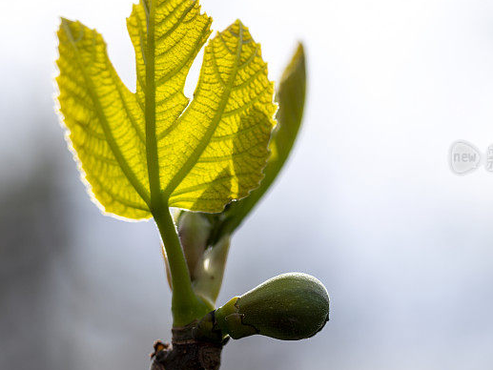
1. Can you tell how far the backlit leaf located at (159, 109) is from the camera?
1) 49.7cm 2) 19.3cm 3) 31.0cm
2
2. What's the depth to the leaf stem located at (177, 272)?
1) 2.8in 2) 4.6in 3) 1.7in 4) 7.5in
4
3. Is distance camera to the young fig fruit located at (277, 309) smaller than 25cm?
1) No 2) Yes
2
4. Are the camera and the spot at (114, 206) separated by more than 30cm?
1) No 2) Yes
1
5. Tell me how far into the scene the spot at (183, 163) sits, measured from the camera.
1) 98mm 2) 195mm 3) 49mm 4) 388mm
2
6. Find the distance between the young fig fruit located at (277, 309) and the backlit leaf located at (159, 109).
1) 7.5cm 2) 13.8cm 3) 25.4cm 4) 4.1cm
4
